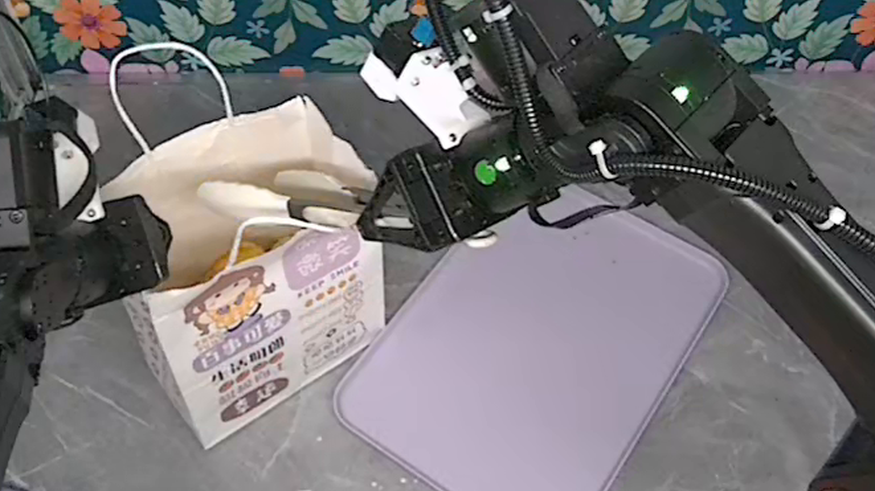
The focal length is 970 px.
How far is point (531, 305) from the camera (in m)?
1.014
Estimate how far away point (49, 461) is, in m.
0.927
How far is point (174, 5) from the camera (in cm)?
118.9
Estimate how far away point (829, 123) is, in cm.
118.5
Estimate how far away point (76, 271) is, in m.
0.610
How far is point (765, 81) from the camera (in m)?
1.241
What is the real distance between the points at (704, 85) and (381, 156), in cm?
69.5
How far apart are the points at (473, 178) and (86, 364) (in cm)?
58.2
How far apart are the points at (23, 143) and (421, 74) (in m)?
0.246
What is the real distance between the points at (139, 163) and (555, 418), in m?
0.457
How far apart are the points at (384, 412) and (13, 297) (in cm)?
50.9
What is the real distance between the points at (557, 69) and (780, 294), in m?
0.166
